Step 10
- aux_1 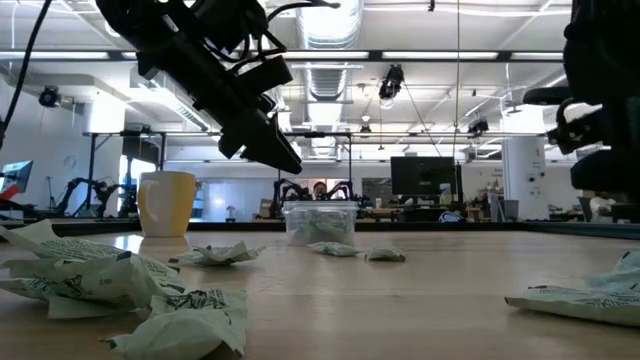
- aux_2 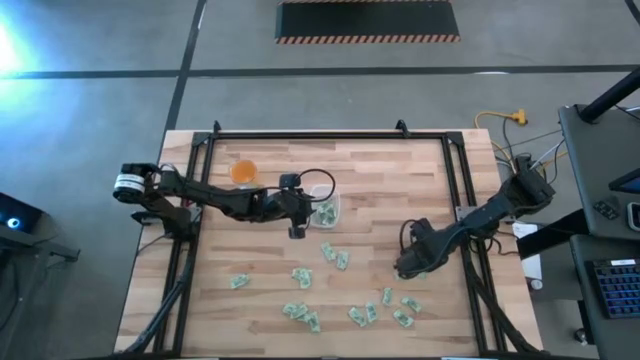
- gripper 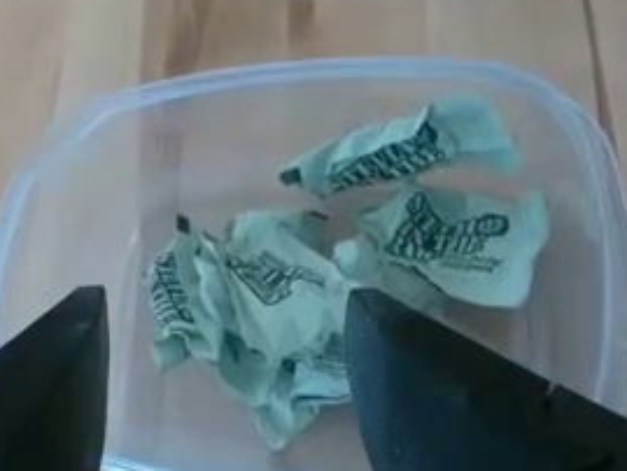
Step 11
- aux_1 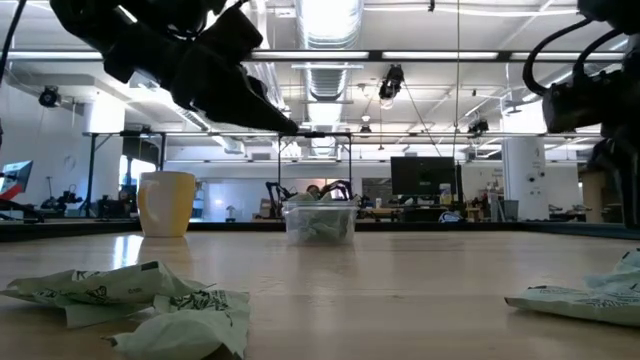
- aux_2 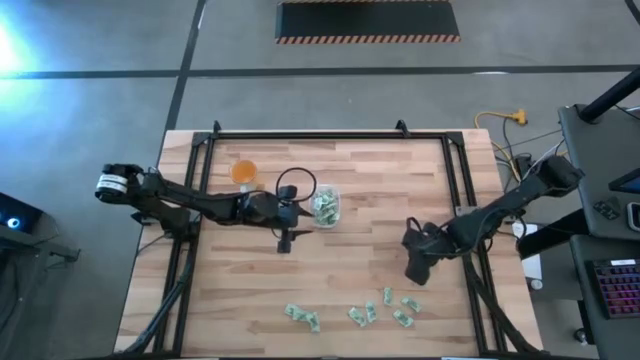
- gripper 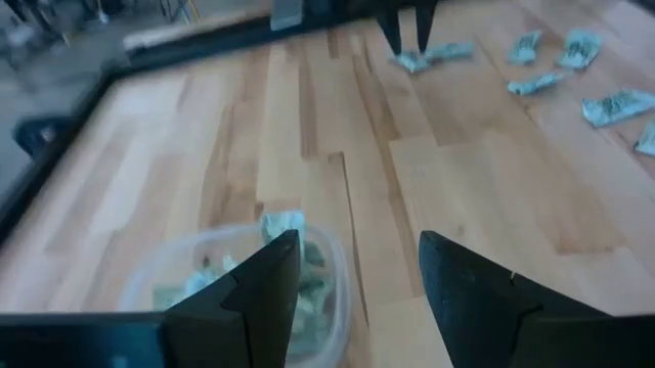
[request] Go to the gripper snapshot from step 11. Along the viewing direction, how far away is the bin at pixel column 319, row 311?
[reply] Depth: 0.196 m.
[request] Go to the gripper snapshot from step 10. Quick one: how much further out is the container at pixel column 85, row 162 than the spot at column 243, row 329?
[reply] The container at pixel column 85, row 162 sits 0.079 m further back.
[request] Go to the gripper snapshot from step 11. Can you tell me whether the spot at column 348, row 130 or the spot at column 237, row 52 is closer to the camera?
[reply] The closer one is the spot at column 348, row 130.
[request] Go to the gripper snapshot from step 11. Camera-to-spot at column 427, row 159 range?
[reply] Maybe 0.296 m.
